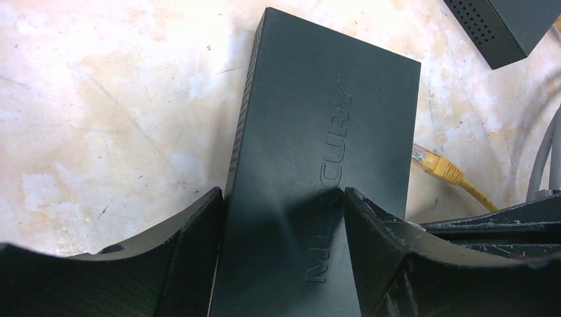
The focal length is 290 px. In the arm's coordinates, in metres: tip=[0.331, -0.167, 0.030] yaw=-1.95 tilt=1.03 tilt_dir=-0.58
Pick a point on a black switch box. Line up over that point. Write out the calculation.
Black switch box: at (324, 135)
Where the gripper would land: (285, 195)
Offset right in the image: about 0.018 m
Offset up in the image: about 0.031 m
Image right, in the arm's axes = (cos(yaw), sin(yaw)) = (cos(-1.95), sin(-1.95)) = (-0.370, -0.929)
Image up, in the arm's axes = (-sin(yaw), cos(yaw)) = (0.929, -0.370)
Move = offset right * image right + offset up * image up = 0.018 * (-0.370, -0.929) + 0.031 * (0.929, -0.370) = (0.022, -0.028) m
New position = tip + move = (0.331, -0.167) + (0.022, -0.028) = (0.353, -0.195) m
Length of the move = sqrt(0.022^2 + (-0.028)^2) = 0.036 m
Lined up before moving (within 0.02 m)? 0.036 >= 0.02, so no
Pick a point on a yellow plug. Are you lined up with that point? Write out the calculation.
Yellow plug: at (431, 162)
Where the gripper would land: (285, 195)
Offset right in the image: about 0.107 m
Offset up in the image: about 0.022 m
Image right, in the arm's axes = (cos(yaw), sin(yaw)) = (cos(-1.95), sin(-1.95)) = (-0.370, -0.929)
Image up, in the arm's axes = (-sin(yaw), cos(yaw)) = (0.929, -0.370)
Move = offset right * image right + offset up * image up = 0.107 * (-0.370, -0.929) + 0.022 * (0.929, -0.370) = (-0.019, -0.108) m
New position = tip + move = (0.331, -0.167) + (-0.019, -0.108) = (0.312, -0.275) m
Length of the move = sqrt((-0.019)^2 + (-0.108)^2) = 0.110 m
Lined up (within 0.02 m)? 0.110 >= 0.02, so no
